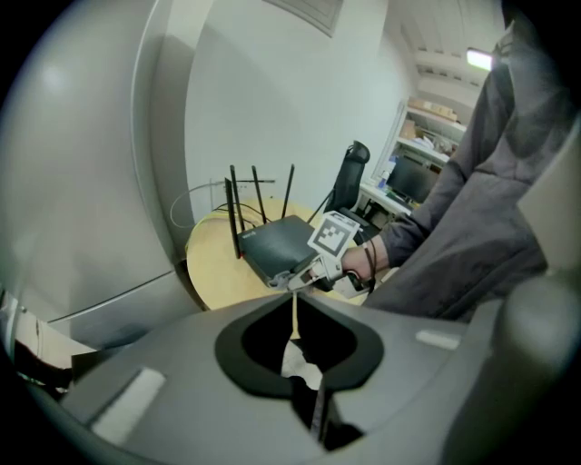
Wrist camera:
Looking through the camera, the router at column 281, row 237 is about 397 mm away.
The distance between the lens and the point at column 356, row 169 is 1104 mm.
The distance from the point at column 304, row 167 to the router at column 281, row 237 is 512 mm.
